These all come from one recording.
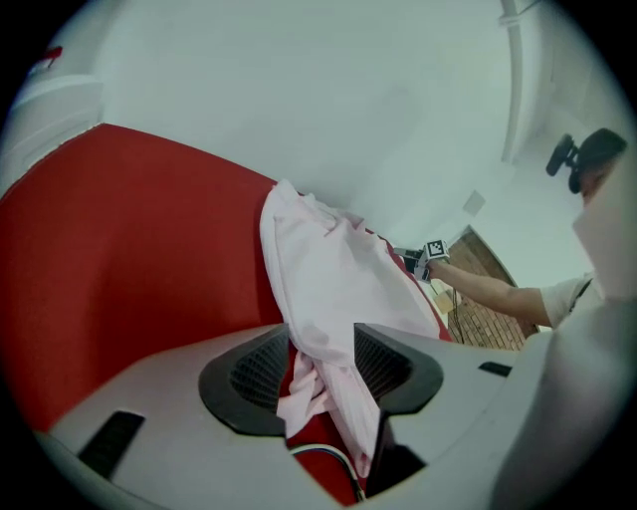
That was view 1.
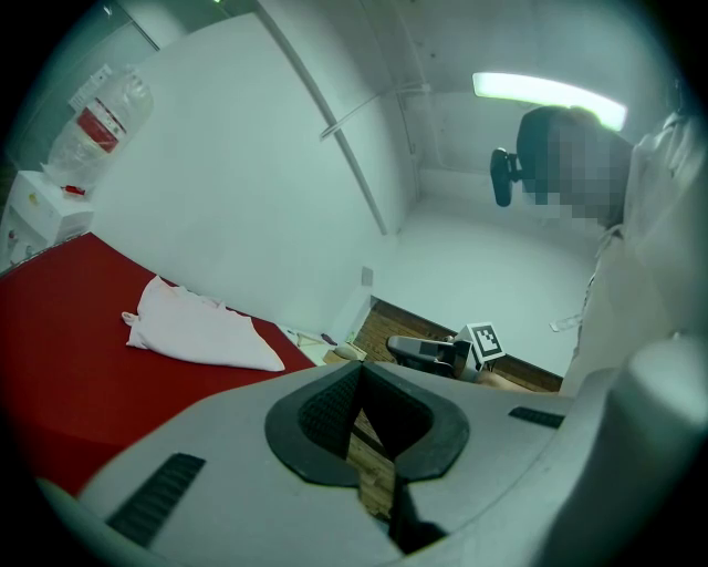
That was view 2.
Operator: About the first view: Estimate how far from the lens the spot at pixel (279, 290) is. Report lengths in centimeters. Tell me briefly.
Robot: I'd estimate 16 cm.
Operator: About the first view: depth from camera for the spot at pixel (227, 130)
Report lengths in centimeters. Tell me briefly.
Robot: The depth is 24 cm.
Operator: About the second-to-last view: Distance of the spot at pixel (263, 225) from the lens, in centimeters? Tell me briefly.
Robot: The spot at pixel (263, 225) sits about 20 cm away.
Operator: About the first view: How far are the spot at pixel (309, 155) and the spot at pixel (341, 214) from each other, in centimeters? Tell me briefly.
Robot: Just about 23 cm.
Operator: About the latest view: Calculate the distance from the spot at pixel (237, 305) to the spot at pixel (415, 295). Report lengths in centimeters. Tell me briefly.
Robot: It's about 153 cm.
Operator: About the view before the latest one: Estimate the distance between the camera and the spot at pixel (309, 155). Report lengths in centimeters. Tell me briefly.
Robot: I'd say 36 cm.
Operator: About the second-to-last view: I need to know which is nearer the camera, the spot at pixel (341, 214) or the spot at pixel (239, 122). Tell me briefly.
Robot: The spot at pixel (239, 122).
